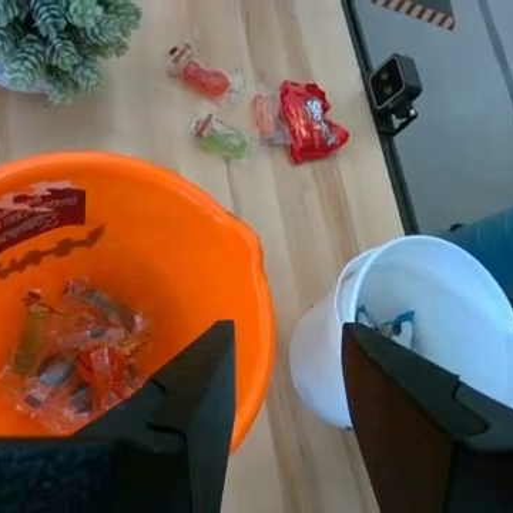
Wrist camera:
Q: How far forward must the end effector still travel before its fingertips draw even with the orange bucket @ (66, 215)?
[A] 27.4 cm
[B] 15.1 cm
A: B
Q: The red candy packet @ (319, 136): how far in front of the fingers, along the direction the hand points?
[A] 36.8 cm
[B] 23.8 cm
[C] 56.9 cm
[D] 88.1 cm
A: A
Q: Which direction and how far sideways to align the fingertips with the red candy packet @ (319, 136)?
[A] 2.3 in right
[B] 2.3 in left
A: A
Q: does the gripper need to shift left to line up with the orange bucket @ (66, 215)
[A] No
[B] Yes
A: B
